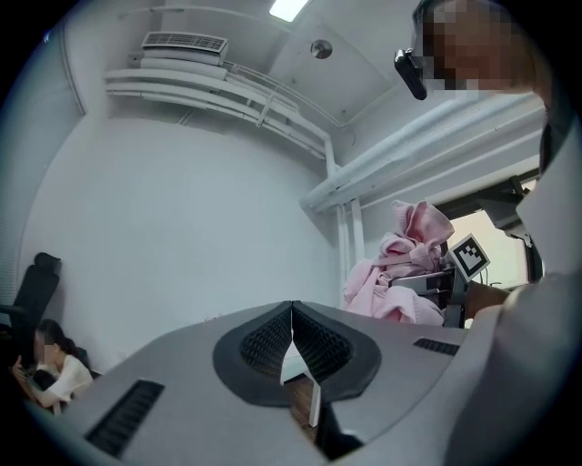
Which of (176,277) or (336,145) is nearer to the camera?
(176,277)

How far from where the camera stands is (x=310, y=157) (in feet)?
6.19

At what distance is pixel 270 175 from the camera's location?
1.47 m

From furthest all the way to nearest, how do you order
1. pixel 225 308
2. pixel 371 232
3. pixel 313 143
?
pixel 313 143 > pixel 371 232 > pixel 225 308

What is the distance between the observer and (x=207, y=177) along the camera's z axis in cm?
111.5

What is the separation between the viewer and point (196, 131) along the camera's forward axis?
1114mm

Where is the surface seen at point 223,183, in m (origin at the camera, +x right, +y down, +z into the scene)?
(-0.642, -0.479, 1.183)

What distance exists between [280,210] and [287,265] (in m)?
0.57

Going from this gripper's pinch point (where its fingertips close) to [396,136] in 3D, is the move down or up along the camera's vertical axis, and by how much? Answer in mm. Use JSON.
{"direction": "up", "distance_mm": 738}

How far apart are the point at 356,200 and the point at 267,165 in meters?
1.06

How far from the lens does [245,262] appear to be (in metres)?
1.16

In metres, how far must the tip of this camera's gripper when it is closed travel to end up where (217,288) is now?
1.14

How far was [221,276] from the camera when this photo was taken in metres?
1.03

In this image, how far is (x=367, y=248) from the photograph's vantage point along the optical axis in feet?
4.25

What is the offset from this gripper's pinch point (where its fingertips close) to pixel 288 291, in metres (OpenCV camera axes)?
(-0.030, 0.520, 1.188)

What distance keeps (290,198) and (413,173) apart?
1.28m

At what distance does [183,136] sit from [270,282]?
1.74m

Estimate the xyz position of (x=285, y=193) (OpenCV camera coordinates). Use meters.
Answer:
(-0.067, -0.458, 1.516)

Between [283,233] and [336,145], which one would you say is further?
[336,145]

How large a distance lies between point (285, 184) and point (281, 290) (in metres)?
1.16

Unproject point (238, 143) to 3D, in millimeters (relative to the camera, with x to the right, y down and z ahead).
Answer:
(-594, -1031, 1342)

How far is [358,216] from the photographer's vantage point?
126.5cm

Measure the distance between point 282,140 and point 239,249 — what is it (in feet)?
5.10

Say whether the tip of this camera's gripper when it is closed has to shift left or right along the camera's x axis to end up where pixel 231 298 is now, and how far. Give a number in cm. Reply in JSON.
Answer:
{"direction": "left", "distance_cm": 50.3}

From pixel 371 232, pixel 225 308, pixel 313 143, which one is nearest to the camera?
pixel 225 308

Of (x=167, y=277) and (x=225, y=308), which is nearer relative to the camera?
(x=167, y=277)

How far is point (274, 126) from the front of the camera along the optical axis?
1288 mm
